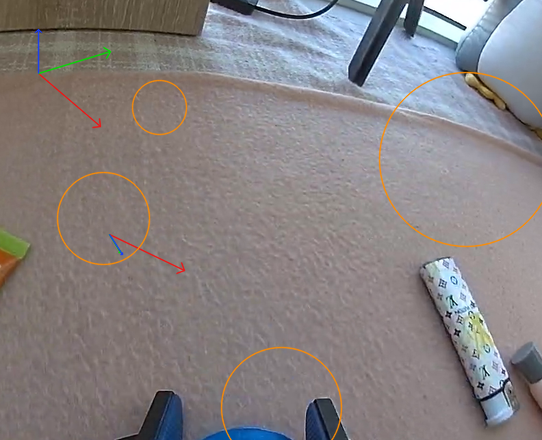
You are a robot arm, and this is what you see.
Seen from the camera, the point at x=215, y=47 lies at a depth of 25.6 centimetres.
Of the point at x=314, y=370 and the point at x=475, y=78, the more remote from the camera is the point at x=475, y=78.
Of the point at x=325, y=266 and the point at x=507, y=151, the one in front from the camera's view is the point at x=325, y=266.
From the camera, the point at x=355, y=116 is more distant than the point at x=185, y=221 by 9.3 centimetres.
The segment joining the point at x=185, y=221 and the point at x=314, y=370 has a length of 7.5 centimetres.
